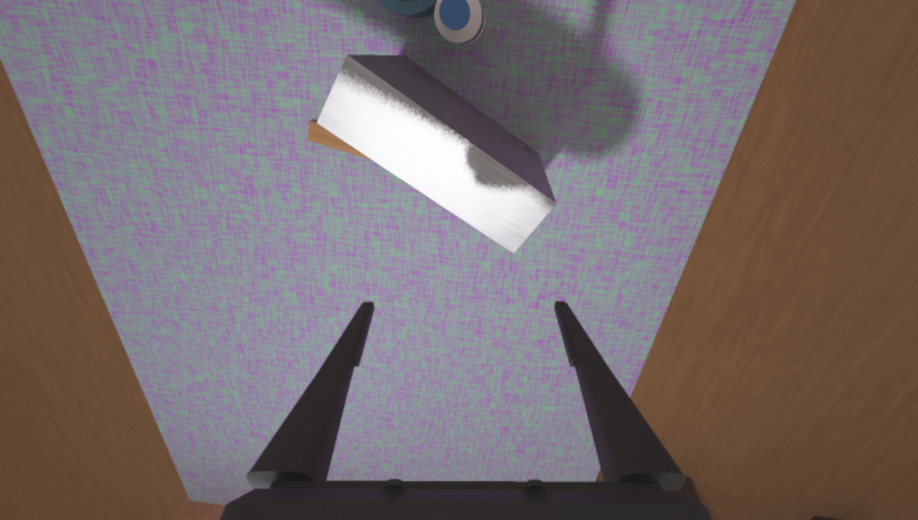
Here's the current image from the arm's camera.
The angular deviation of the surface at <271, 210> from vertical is 90°.
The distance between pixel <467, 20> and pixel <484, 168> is 160 millimeters.
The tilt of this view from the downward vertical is 28°.
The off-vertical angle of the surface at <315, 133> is 90°.
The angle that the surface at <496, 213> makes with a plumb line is 90°.
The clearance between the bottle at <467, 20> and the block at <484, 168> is 48 millimeters.
